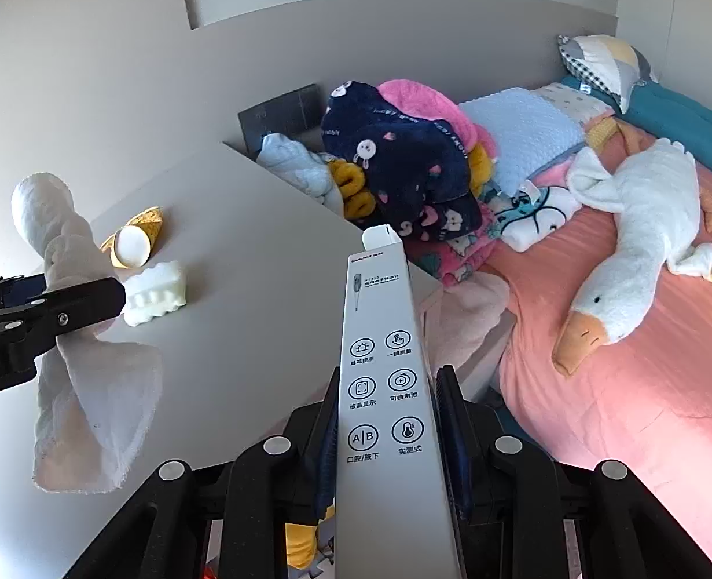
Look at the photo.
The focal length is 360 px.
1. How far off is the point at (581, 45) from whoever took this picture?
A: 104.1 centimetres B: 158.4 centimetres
A
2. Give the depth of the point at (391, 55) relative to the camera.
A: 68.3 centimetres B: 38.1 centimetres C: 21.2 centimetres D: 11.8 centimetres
A
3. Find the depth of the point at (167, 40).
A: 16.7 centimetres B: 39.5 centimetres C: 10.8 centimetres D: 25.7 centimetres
B
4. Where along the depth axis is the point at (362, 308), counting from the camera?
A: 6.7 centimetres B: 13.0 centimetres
B
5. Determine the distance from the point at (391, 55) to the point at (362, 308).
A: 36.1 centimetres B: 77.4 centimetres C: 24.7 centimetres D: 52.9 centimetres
B
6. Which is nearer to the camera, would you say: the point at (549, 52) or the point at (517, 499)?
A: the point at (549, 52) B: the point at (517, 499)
B
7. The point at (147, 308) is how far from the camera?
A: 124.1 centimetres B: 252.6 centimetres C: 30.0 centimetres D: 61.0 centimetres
C
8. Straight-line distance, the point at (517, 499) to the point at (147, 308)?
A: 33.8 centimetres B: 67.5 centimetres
A
